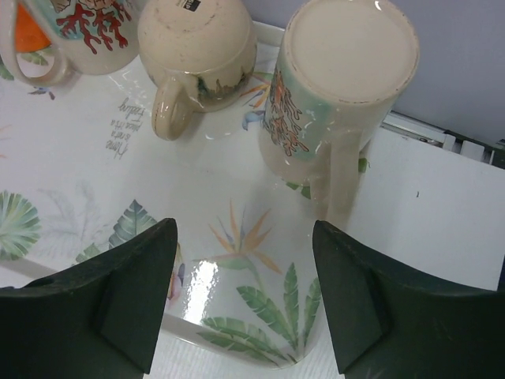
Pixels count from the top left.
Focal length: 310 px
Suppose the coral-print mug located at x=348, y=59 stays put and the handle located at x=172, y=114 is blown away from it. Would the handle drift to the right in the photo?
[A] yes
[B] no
B
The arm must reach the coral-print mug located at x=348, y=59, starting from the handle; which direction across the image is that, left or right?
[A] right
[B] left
A
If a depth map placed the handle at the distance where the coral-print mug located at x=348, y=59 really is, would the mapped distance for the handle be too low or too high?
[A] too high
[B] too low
B
